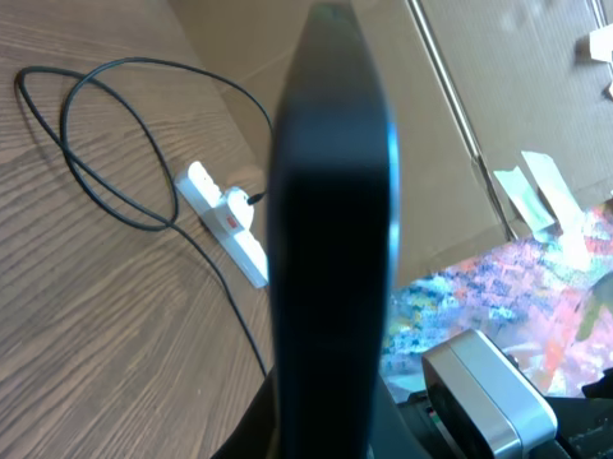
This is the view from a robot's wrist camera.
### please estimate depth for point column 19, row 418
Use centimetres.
About 23.9 centimetres.

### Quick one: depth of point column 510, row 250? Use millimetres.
Somewhere near 988 millimetres.

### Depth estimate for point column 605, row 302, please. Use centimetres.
About 101.2 centimetres from the camera.

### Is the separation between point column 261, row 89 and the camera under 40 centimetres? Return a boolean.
false

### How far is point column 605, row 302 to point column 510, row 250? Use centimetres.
I'd say 28.6 centimetres.

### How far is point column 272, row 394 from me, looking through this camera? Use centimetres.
The depth is 7.3 centimetres.

